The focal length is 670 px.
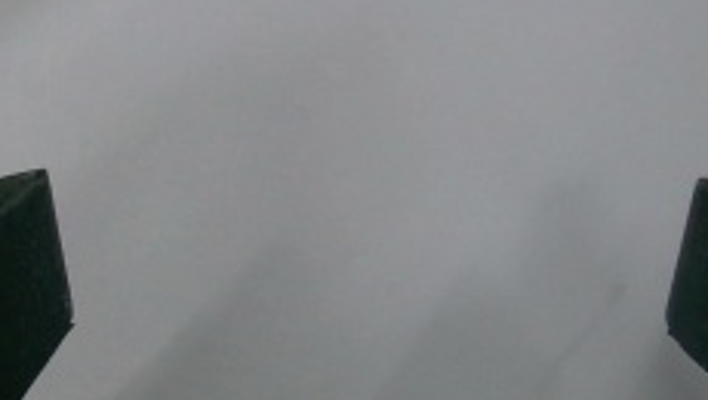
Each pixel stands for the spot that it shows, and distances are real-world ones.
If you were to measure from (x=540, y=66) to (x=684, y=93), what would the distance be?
30 mm

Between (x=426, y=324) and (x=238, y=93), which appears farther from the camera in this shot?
(x=238, y=93)

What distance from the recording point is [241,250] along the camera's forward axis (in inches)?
5.18

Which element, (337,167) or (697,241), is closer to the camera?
(697,241)

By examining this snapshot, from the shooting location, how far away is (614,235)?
5.15 inches

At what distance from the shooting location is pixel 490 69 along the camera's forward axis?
0.490 feet

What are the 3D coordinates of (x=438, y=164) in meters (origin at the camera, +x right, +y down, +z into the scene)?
(0.017, -0.007, 0.139)

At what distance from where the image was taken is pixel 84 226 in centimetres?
13.5

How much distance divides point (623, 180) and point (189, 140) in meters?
0.09

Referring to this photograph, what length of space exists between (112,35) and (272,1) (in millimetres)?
39

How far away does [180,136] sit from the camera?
0.14 meters

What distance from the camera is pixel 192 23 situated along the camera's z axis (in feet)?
0.52

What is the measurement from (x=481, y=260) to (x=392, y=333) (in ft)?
0.07

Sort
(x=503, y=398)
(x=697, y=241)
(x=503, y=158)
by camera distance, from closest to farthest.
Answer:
(x=697, y=241) < (x=503, y=398) < (x=503, y=158)

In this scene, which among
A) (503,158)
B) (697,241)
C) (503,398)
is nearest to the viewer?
(697,241)

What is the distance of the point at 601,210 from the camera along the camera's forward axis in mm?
133

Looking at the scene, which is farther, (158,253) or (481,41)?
(481,41)

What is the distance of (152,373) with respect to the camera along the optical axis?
12.1 centimetres

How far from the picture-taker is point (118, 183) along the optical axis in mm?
139

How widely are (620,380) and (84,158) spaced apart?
11.5 cm

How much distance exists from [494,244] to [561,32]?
5.5 centimetres

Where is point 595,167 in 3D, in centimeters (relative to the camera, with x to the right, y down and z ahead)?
(4.9, -0.6, 13.7)

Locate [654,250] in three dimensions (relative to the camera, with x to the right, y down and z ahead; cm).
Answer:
(5.7, 1.0, 12.9)
